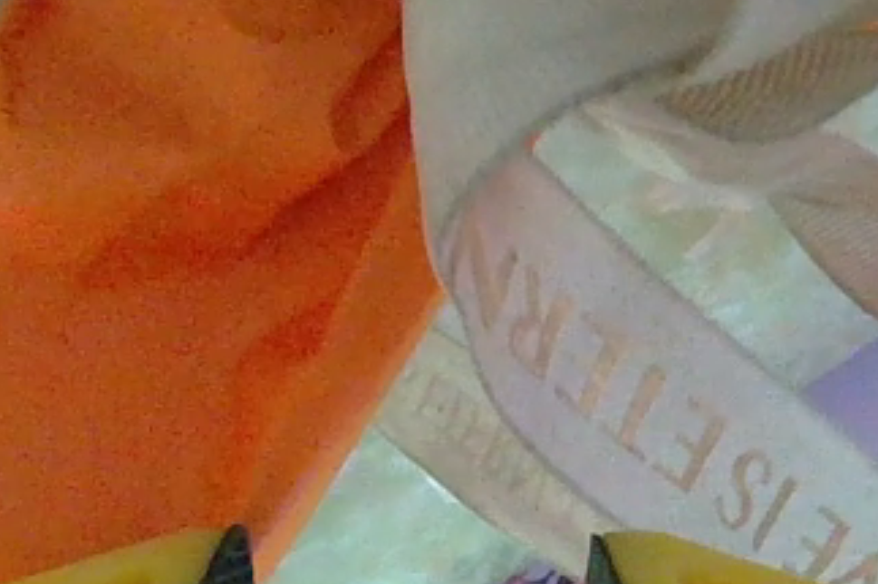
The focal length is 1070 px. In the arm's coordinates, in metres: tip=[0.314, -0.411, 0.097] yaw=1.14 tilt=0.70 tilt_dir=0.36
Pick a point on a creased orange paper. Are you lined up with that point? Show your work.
Creased orange paper: at (137, 240)
Where the gripper would land if it went straight down: (336, 377)
Error right in the picture ≈ -0.011 m
Error up in the picture ≈ 0.009 m
Picture right, in the arm's axes = (cos(yaw), sin(yaw)) = (cos(1.14), sin(1.14)) = (0.418, 0.909)
Picture up, in the arm's axes = (-sin(yaw), cos(yaw)) = (-0.909, 0.418)
Move = error right * picture right + error up * picture up = -0.011 * (0.418, 0.909) + 0.009 * (-0.909, 0.418) = (-0.013, -0.006) m
New position = tip + move = (0.314, -0.411) + (-0.013, -0.006) = (0.301, -0.417) m
Length of the move = sqrt((-0.013)^2 + (-0.006)^2) = 0.014 m
Lined up (within 0.02 m)? 0.014 < 0.02, so yes
